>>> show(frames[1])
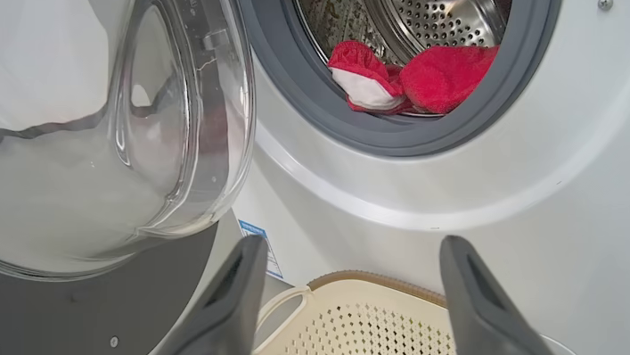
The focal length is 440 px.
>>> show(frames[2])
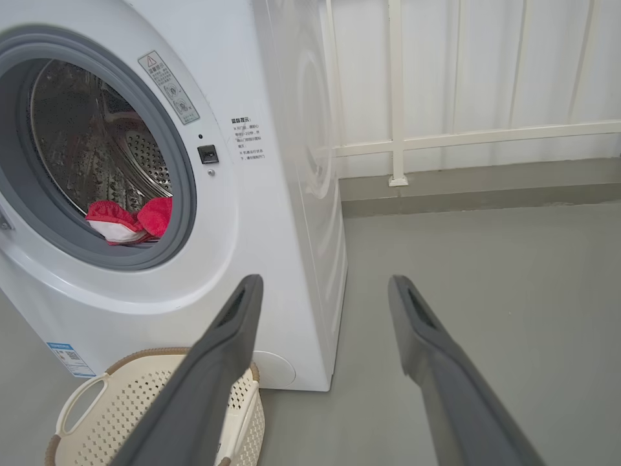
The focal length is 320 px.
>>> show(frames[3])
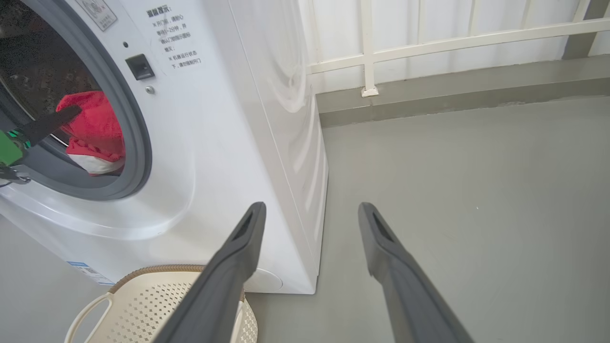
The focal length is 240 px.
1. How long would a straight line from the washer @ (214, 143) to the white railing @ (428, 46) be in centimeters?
111.5
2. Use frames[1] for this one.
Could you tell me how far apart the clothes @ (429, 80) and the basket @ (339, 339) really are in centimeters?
35.8
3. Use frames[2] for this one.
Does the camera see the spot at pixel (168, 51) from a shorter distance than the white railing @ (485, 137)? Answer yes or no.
yes
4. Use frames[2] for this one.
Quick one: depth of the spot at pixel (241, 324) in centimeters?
8.5
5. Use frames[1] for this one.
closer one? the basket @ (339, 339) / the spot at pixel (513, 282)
spot at pixel (513, 282)
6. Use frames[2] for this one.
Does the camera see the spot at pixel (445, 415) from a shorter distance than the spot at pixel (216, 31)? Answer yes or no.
yes
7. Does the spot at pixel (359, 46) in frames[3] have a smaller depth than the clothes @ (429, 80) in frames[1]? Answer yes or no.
no
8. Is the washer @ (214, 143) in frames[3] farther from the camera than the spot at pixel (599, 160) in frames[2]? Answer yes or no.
no
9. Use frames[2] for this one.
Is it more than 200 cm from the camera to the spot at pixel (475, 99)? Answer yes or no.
no
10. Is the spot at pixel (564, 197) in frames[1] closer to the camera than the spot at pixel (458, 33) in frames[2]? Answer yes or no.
yes
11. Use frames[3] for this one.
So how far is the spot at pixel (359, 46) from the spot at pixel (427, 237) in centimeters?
92.0
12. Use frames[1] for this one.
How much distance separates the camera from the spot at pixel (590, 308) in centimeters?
36.8
